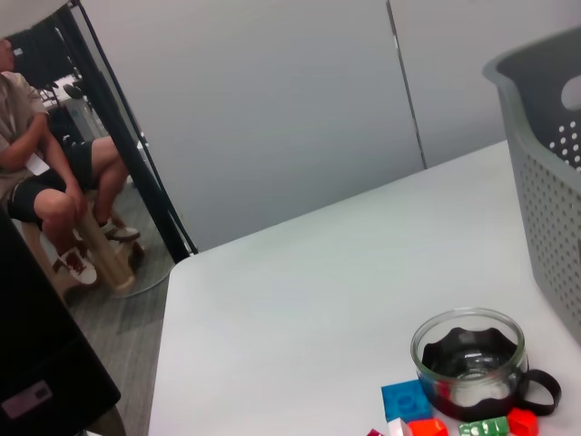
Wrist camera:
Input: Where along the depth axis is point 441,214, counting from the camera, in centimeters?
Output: approximately 60.9 centimeters
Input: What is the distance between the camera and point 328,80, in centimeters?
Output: approximately 75.5 centimeters
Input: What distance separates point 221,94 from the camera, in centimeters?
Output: approximately 76.5 centimeters
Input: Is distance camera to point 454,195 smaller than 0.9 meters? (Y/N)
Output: Y
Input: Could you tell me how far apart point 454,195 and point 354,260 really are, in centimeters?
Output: approximately 14.8 centimeters
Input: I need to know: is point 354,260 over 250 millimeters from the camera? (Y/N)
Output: Y
